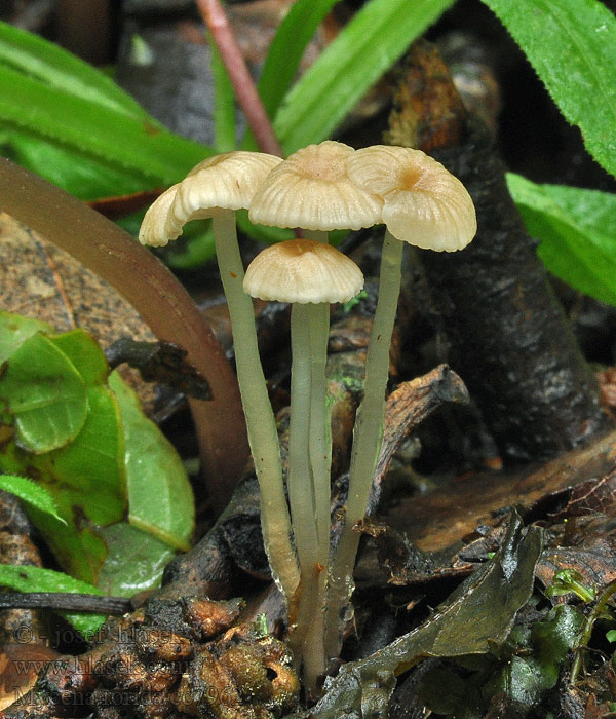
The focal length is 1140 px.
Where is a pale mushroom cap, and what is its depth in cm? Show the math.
Pixel: (206, 193)
Opposite edges: (139, 234), (273, 155)
Size in pixels = sqrt((273 - 139)**2 + (234 - 155)**2) = 156 px
Actual size ~ 1.2 cm
Depth = focal length * actual size / size in pixels = 1140 * 1.2 / 156 = 8.8 cm
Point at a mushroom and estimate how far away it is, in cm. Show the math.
Pixel: (424, 227)
Opposite edges: (330, 654), (420, 153)
Size in pixels = sqrt((420 - 330)**2 + (654 - 153)**2) = 509 px
Actual size ~ 3.7 cm
Depth = focal length * actual size / size in pixels = 1140 * 3.7 / 509 = 8.3 cm
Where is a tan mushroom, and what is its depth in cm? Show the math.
Pixel: (222, 203)
Opposite edges: (203, 160), (290, 595)
Size in pixels = sqrt((290 - 203)**2 + (595 - 160)**2) = 444 px
Actual size ~ 3.5 cm
Depth = focal length * actual size / size in pixels = 1140 * 3.5 / 444 = 9.0 cm
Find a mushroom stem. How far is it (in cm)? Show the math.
Pixel: (366, 438)
Opposite edges: (332, 656), (396, 240)
Size in pixels = sqrt((396 - 332)**2 + (656 - 240)**2) = 421 px
Actual size ~ 3.4 cm
Depth = focal length * actual size / size in pixels = 1140 * 3.4 / 421 = 9.2 cm
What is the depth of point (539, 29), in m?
0.107
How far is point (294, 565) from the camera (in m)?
0.094
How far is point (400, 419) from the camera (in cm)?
10.6
